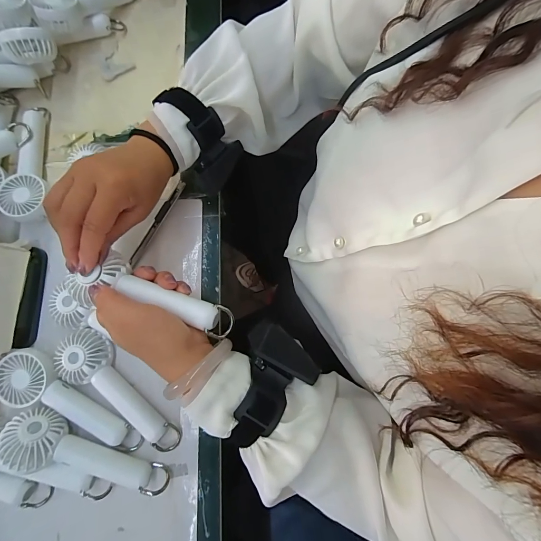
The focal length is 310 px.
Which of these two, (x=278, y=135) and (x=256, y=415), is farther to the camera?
(x=278, y=135)

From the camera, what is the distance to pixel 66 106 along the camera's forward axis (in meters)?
0.390

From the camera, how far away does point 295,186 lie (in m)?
0.701

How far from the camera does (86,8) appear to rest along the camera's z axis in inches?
14.78

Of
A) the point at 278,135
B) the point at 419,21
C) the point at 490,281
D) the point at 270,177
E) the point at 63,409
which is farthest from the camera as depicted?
the point at 270,177

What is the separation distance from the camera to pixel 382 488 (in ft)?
0.800

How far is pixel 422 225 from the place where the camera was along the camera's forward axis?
0.197 m

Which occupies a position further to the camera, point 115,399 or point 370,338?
point 115,399

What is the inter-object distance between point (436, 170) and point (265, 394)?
0.202 m

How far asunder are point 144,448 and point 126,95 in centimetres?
43.8

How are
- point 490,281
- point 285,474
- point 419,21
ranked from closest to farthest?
point 490,281, point 419,21, point 285,474

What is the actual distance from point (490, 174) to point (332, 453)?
230 millimetres

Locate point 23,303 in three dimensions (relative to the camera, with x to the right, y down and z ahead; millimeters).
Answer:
(-278, 37, 319)

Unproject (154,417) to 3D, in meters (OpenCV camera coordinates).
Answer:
(-0.125, 0.155, 0.317)

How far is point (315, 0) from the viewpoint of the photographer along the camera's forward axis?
283mm

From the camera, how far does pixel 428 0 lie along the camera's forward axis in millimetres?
191

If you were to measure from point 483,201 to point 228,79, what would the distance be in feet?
0.795

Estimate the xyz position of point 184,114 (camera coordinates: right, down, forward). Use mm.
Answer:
(-86, -153, 290)

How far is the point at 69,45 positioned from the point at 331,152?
0.422 m

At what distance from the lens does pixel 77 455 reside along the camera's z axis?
0.952 ft

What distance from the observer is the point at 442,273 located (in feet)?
0.638

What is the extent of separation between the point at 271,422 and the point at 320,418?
4.1 centimetres

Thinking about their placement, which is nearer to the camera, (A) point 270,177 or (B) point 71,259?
(B) point 71,259
